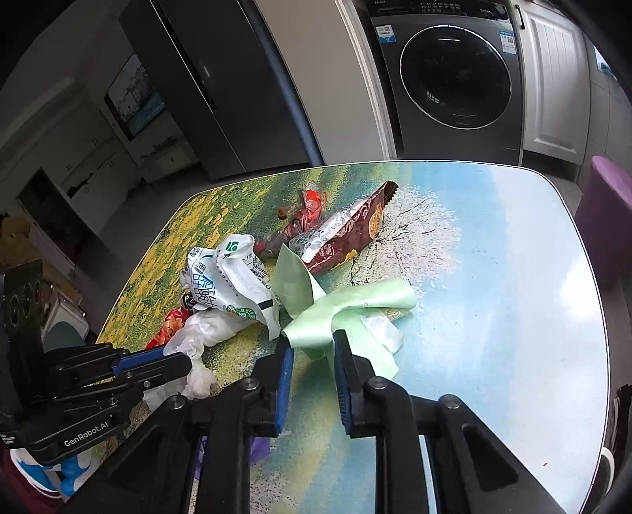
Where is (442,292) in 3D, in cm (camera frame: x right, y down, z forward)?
(8.6, 1.1, 14.5)

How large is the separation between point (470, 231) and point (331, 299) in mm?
131

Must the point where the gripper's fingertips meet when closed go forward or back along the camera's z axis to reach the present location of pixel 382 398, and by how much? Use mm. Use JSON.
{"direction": "back", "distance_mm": 60}

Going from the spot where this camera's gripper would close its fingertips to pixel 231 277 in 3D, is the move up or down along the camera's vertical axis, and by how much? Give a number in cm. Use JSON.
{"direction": "up", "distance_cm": 3.5}

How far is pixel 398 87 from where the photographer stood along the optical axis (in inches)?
29.07

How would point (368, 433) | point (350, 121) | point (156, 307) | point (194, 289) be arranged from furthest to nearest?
point (350, 121), point (156, 307), point (194, 289), point (368, 433)

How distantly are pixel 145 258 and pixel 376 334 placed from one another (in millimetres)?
393

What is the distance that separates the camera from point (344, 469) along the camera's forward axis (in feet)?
0.331

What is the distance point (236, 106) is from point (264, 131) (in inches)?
8.77

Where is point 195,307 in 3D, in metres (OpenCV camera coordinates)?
(-0.089, 0.024, 0.171)

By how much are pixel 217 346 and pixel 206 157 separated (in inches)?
68.05

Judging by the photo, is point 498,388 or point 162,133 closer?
point 498,388

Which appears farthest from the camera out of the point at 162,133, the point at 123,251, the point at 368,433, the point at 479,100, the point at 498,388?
the point at 162,133

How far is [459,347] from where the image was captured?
0.393ft

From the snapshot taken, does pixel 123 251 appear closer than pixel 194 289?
No

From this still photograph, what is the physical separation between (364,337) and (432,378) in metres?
0.048

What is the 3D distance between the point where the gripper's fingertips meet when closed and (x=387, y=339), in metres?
0.042

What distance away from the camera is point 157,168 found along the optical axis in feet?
7.554

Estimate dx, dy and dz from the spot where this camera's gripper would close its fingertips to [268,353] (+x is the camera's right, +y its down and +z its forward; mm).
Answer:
(-31, 18, 34)

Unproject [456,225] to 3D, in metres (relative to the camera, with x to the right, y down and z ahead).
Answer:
(0.117, -0.040, 0.170)

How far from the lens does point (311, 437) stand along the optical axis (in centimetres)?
11.9

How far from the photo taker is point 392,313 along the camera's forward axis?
0.462ft

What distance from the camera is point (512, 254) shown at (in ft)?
0.446

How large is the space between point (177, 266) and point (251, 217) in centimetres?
11.6

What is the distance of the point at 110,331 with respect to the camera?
26.5 cm

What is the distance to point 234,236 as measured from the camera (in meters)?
0.167

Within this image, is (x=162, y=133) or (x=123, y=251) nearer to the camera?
(x=123, y=251)
